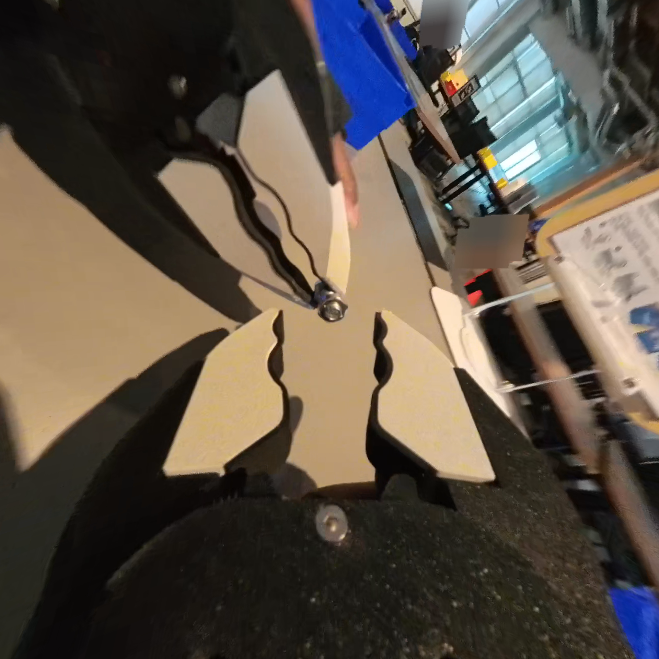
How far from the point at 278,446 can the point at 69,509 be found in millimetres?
100

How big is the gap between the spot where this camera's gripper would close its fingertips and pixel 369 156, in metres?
0.47

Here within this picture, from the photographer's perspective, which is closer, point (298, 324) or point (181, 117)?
point (181, 117)

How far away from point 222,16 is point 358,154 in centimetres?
43.0

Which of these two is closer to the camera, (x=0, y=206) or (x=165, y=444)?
(x=165, y=444)

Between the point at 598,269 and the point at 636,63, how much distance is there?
696.3 centimetres

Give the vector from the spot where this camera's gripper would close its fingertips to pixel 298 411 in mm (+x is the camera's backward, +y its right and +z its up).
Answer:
(-49, -21, -68)

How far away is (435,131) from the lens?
208.8cm

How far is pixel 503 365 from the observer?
2.00 meters

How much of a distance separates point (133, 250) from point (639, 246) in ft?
1.92

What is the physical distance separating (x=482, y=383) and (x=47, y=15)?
0.52 m

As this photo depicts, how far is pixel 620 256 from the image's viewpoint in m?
0.39

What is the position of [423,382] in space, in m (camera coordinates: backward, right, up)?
(-0.083, 0.028, -0.016)

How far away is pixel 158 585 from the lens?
0.04 meters

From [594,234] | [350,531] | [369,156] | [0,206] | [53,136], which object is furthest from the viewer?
[369,156]

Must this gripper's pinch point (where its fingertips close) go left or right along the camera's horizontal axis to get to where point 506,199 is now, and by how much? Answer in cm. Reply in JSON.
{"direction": "right", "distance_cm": 227.2}

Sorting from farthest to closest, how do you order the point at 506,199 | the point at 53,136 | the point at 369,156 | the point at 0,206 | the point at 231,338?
the point at 506,199 → the point at 369,156 → the point at 53,136 → the point at 0,206 → the point at 231,338

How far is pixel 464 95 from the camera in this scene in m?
3.16

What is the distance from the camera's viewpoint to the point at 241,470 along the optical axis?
0.211ft

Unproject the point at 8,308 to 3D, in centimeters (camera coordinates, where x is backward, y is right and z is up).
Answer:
(-11.5, -13.3, 0.9)

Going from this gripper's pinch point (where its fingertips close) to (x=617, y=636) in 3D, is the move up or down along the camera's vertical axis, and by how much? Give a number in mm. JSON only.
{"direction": "down", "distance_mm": 56}

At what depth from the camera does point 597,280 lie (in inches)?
15.65

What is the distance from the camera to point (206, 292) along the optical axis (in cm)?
17.9

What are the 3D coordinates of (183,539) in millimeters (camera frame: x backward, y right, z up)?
(-46, -24, -35)

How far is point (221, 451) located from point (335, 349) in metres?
0.18

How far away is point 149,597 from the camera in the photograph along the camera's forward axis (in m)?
0.04
